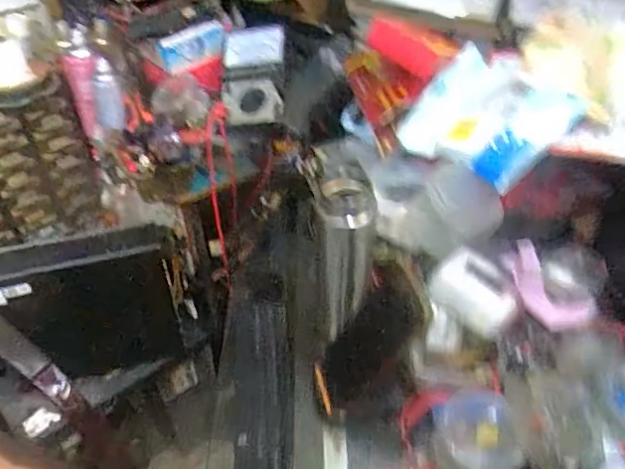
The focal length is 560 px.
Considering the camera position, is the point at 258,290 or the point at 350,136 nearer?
the point at 350,136

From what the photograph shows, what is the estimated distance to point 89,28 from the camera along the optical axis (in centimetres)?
106.7

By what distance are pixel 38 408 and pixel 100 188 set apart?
1.467ft

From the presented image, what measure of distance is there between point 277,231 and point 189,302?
25.0 cm

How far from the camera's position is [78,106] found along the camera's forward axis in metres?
1.037

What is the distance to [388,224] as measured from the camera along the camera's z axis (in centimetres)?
70.2

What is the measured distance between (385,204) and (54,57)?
717mm

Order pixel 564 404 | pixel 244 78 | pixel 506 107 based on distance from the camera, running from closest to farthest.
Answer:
1. pixel 564 404
2. pixel 506 107
3. pixel 244 78

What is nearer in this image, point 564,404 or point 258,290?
point 564,404

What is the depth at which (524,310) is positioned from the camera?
568 mm

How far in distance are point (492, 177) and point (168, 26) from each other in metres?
0.602

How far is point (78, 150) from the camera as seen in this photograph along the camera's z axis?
42.08 inches

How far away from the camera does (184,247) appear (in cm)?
102.3

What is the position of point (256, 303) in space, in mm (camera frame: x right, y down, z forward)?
(-107, 133, 1074)

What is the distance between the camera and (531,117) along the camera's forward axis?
66.3 cm

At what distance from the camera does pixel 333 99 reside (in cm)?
89.3

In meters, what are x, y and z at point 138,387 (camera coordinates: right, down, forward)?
(-0.350, 0.307, 1.113)

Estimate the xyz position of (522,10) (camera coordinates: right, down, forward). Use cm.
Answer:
(29.2, -31.2, 79.4)

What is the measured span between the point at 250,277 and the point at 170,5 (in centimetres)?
48.2

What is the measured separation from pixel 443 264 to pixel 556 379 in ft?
0.520

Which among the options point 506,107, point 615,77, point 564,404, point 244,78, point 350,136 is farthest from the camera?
point 244,78

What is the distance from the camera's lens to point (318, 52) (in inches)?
41.72

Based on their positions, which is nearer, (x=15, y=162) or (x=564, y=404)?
(x=564, y=404)
